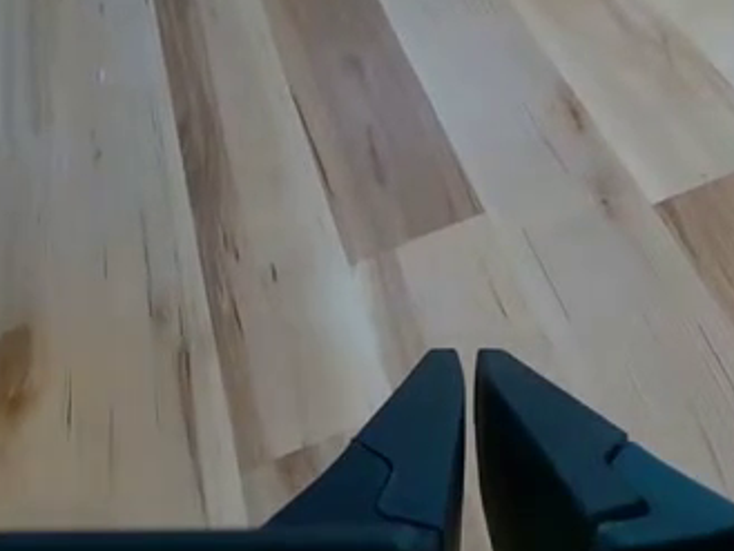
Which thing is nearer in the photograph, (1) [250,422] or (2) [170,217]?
(1) [250,422]

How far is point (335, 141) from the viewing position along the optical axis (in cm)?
24.7

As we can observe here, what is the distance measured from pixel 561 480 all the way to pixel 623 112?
0.185 m

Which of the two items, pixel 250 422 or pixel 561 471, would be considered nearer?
pixel 561 471

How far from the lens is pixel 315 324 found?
0.210 metres

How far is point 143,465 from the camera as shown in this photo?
0.199m

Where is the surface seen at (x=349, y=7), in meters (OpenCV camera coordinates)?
(-0.007, -0.106, 0.285)

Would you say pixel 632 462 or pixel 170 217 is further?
pixel 170 217

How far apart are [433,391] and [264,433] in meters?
0.117

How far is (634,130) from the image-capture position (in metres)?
0.220

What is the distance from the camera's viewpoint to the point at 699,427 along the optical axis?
17.0 cm

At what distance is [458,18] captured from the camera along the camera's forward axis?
0.266m

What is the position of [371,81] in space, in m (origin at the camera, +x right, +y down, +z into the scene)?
(0.002, -0.070, 0.259)

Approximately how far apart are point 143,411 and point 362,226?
8.3cm

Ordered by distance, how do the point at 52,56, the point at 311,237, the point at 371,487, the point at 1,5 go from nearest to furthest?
the point at 371,487 → the point at 311,237 → the point at 52,56 → the point at 1,5

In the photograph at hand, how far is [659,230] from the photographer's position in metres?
0.199

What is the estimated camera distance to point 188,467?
19.6 centimetres

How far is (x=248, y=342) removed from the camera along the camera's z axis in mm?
212

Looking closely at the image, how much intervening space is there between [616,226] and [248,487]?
0.405 ft

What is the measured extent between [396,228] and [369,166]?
0.092 ft

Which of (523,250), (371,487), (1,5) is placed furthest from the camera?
(1,5)

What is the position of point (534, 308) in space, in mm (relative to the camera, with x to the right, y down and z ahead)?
(46, 9, 196)

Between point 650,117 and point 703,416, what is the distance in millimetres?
98
